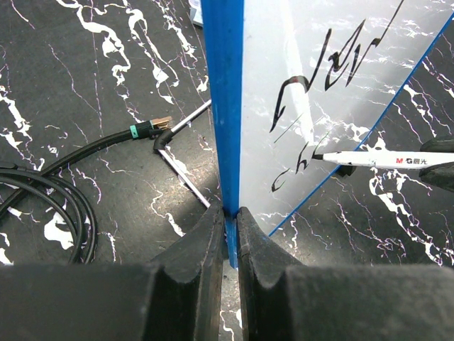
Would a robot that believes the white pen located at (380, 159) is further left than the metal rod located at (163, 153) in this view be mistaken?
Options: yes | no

yes

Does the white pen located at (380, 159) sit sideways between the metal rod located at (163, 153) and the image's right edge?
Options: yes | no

yes

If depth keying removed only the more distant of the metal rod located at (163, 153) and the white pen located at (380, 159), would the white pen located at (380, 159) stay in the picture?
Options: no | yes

yes

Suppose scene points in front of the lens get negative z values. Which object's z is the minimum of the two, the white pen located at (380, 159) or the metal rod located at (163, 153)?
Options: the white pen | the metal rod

the metal rod

